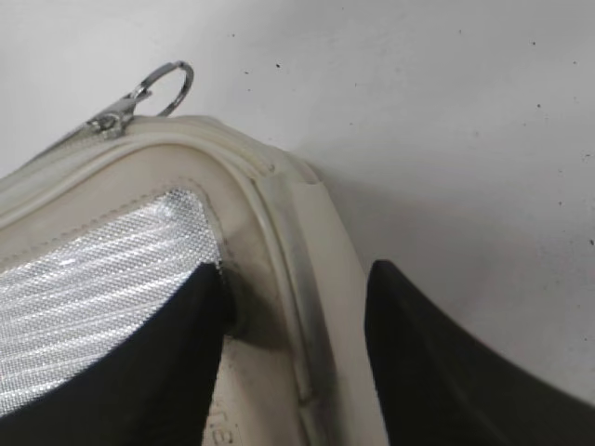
Q1. In this wrist-cam shot, is the bag @ (143, 220) on the left or the right side of the fingers?
A1. For the bag @ (143, 220), it's left.

Q2. How far up or down in the gripper frame must the TCP shift to be aligned with the bag @ (143, 220)?
A2. A correction of 0.020 m up.

Q3. Along the gripper's pointing direction, how far is the fingertip plane from the bag @ (143, 220)?
A3. Estimated 0.010 m.

